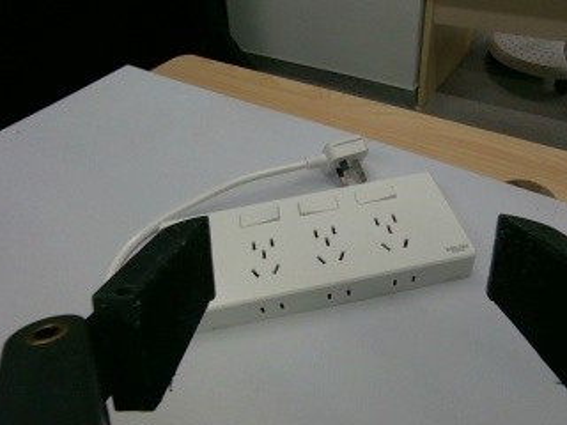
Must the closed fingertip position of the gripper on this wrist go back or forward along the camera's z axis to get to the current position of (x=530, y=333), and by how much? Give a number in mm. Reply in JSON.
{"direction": "back", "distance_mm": 28}

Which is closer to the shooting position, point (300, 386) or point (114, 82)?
point (300, 386)

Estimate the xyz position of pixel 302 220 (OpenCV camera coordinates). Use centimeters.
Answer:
(1.4, 0.6, 27.9)

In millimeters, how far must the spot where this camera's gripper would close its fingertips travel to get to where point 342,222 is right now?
163

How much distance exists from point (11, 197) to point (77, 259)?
0.133m

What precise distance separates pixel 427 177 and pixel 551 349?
228 millimetres

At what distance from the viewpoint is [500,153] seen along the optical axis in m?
0.365

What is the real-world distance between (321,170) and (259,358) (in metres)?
0.179

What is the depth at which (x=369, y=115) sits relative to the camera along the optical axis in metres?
0.443

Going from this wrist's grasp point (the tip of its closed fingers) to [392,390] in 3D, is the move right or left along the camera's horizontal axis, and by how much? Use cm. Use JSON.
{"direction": "right", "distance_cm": 4.2}

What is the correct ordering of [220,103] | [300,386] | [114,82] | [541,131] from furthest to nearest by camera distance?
[541,131], [114,82], [220,103], [300,386]

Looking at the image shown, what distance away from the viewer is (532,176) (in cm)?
33.7

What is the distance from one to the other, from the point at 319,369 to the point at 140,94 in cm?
42.5

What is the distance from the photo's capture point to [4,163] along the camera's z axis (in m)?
0.443

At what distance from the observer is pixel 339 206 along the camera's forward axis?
28.4 centimetres

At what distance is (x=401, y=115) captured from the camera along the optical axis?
434 mm

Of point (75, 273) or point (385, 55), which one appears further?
point (385, 55)

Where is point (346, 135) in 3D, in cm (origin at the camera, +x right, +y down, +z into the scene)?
(6.4, -7.7, 38.3)

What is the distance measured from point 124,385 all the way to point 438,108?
5.257ft

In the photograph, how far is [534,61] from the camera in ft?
4.646

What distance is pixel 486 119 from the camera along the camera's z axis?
137.9 centimetres

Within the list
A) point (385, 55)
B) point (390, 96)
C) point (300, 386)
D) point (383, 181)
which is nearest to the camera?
point (300, 386)

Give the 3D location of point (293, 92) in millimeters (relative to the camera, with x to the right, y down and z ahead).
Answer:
(14, -156, 504)

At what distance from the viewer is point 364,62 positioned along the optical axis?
1513mm

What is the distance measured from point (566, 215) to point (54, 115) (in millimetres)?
563

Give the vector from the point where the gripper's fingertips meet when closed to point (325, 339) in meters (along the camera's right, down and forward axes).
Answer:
(0.007, 0.073, 0.129)
